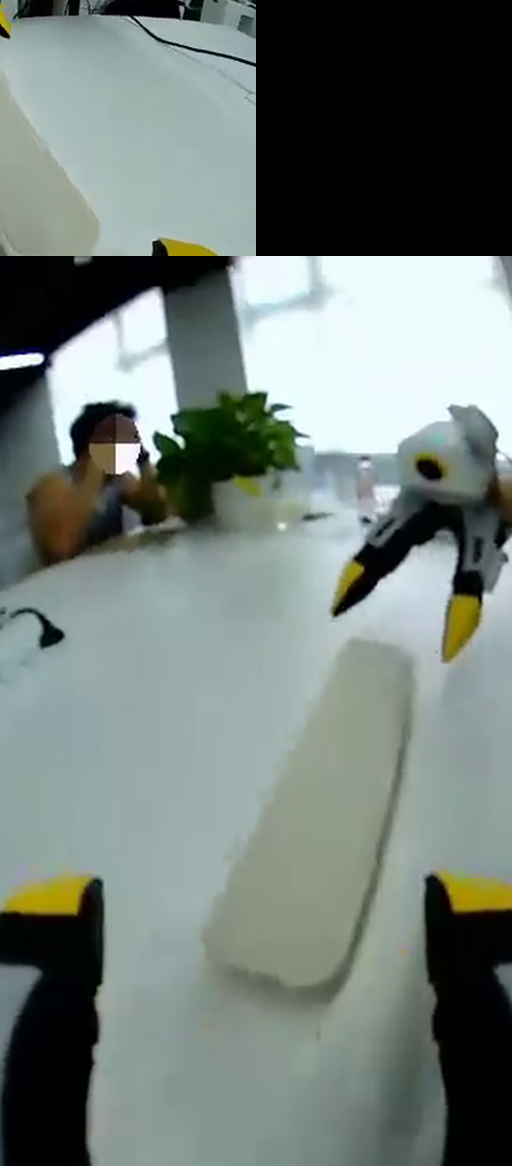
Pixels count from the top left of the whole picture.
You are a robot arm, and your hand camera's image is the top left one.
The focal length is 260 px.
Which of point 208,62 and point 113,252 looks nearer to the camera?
point 113,252

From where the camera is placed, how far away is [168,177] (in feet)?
0.74

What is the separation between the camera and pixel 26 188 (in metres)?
0.18

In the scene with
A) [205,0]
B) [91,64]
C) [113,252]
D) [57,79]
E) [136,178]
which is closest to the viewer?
[113,252]

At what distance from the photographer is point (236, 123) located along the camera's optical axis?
0.33 meters

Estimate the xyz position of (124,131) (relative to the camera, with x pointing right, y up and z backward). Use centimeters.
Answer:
(-0.4, -0.4, -26.3)

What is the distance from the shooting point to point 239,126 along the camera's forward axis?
1.076 feet

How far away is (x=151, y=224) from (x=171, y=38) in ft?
1.65

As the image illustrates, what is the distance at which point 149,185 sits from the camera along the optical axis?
8.35 inches

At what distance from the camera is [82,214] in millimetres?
172

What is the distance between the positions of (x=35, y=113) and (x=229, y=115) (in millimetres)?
253

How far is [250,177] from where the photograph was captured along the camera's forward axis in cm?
24.9

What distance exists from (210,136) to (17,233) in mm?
226

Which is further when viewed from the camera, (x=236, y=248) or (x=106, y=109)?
(x=106, y=109)

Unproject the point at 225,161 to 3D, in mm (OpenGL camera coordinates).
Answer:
(105, -34, -262)

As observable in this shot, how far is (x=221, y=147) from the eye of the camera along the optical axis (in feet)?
0.92

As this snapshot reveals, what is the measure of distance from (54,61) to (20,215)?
26.8cm
